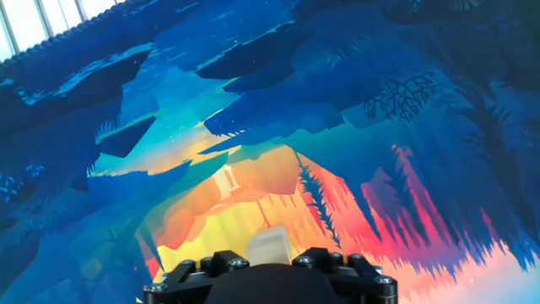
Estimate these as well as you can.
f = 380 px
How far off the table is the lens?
About 40cm
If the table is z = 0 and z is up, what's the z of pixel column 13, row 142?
About 0cm
